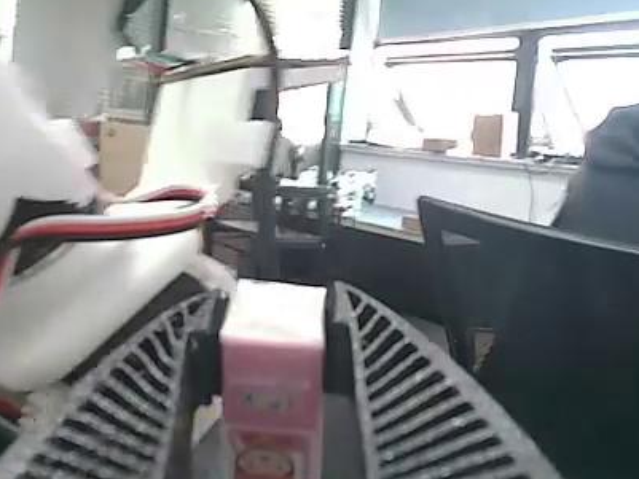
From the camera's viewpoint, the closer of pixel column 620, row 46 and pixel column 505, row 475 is pixel column 505, row 475.
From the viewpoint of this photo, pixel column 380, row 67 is 11 feet away.
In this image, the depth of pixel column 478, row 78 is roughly 10 feet.
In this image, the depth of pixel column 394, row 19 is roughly 11 feet.
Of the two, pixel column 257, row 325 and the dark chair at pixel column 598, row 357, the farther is the dark chair at pixel column 598, row 357.
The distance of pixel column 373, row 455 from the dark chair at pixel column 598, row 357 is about 2 feet.
